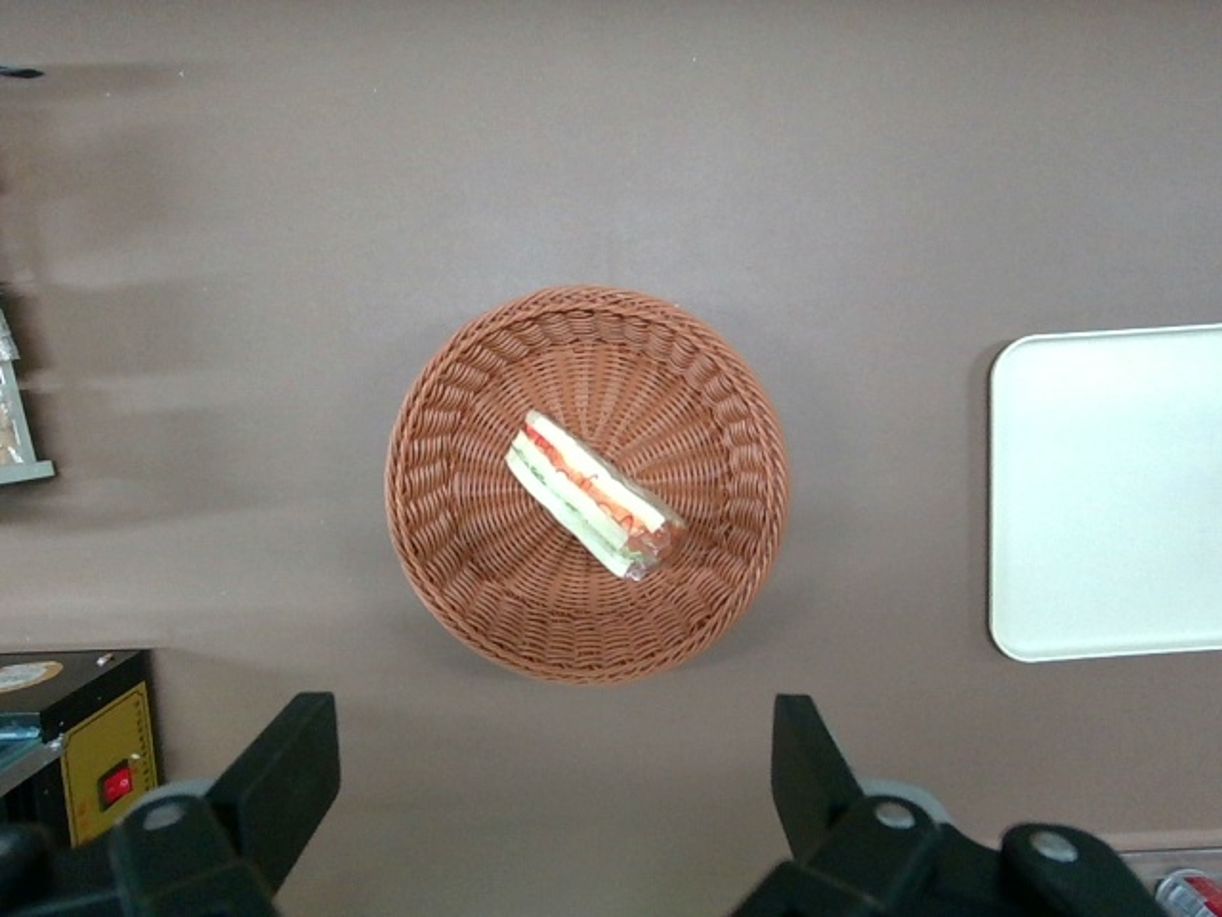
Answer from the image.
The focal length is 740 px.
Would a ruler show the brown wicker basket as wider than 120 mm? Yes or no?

Yes

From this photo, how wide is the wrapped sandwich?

51 mm wide.

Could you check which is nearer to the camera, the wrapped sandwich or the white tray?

It's the wrapped sandwich.

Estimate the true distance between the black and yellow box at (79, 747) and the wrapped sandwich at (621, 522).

approx 424 mm

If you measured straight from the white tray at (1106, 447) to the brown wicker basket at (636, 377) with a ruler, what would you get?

Around 383 mm.

